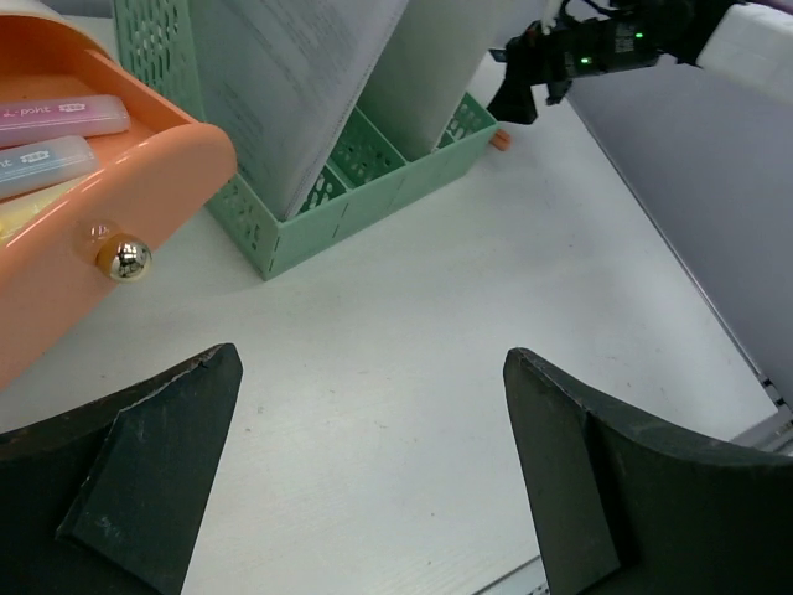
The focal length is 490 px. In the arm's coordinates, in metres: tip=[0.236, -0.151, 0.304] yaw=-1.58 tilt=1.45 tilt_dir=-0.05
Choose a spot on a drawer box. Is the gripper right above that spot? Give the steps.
Drawer box: at (166, 166)
Going straight down, the gripper lands at: (248, 506)
Gap right in the image ≈ -0.086 m
Gap up in the image ≈ 0.110 m
Image right, in the arm's axes = (cos(yaw), sin(yaw)) = (cos(-1.58), sin(-1.58)) = (-0.009, -1.000)
Image up, in the arm's axes = (-sin(yaw), cos(yaw)) = (1.000, -0.009)
Move = gap right * image right + gap up * image up = -0.086 * (-0.009, -1.000) + 0.110 * (1.000, -0.009) = (0.111, 0.085) m
New position = tip + move = (0.236, -0.151) + (0.111, 0.085) = (0.347, -0.066) m
Distance to move = sqrt(0.111^2 + 0.085^2) = 0.140 m
Lined up (within 0.02 m)? 0.140 >= 0.02, so no
